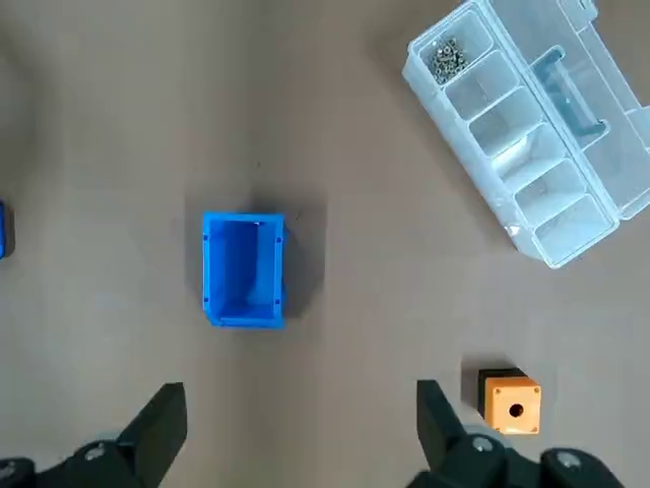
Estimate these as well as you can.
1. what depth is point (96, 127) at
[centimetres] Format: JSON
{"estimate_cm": 61.4}
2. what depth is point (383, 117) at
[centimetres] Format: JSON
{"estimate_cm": 60.3}
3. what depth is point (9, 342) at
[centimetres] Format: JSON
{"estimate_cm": 65.8}
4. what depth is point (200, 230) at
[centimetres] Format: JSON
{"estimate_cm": 63.1}
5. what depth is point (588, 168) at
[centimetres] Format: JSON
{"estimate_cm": 51.0}
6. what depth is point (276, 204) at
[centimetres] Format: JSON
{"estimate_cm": 62.3}
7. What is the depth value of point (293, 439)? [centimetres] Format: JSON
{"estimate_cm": 66.8}
